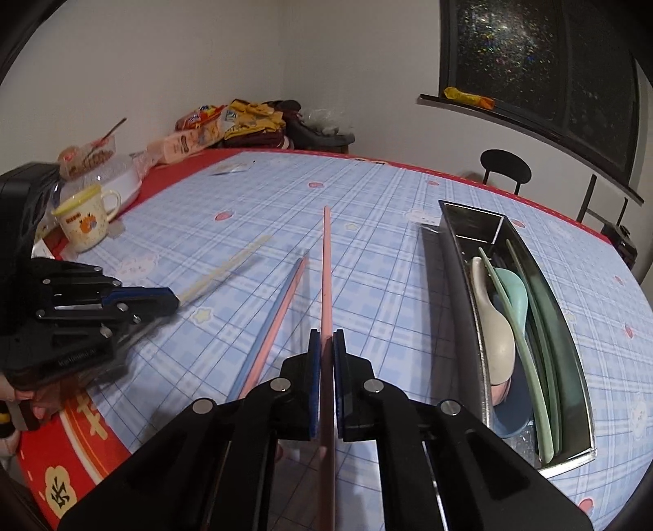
Q1. Measure the straight-line distance from the surface at [432, 395] to the surface at [381, 97]. [millimetres]
A1. 1294 millimetres

Q2. Between the surface at [336, 221] and the surface at [461, 385], what's the distance? [millimetres]
A2. 230 millimetres

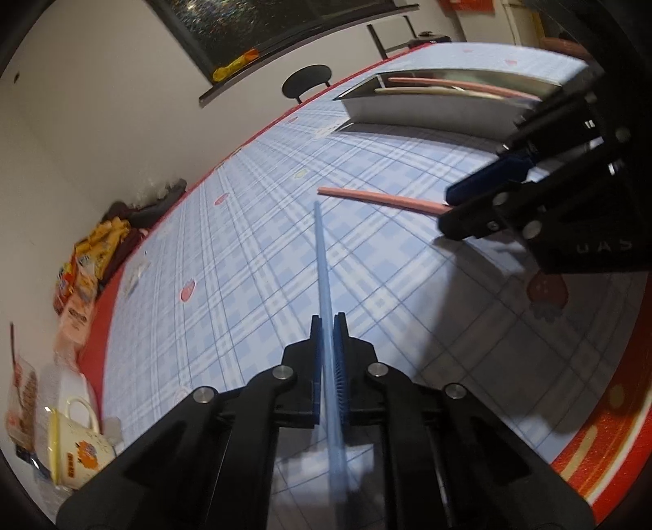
Q3. Measure the straight-line distance from the surface at [467, 187] to the surface at [165, 262]. [millimetres]
A3. 372 millimetres

Q4. Between the surface at [207, 330] and the surface at [146, 283], what's the distance? [millimetres]
A4. 223 millimetres

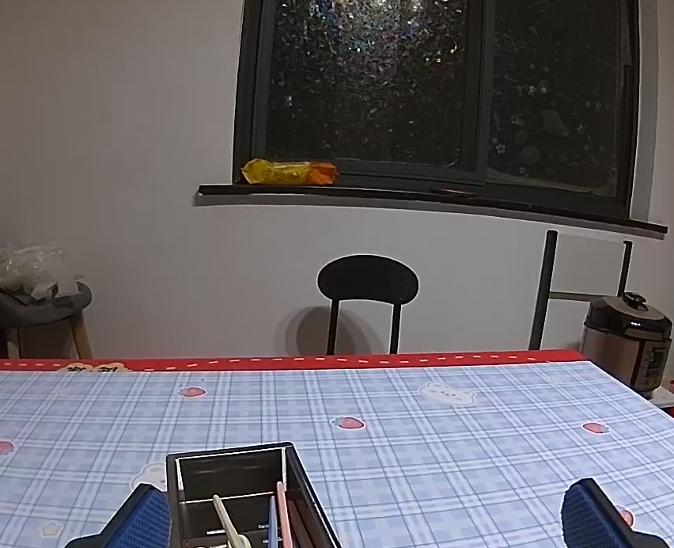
Q5. Measure the straight-line distance from the surface at [49, 1] to the surface at [228, 140]. [millimetres]
A5. 740 millimetres

Q6. Between the surface at [315, 157] and the surface at [301, 241], what's the distance? [millimetres]
A6. 266 millimetres

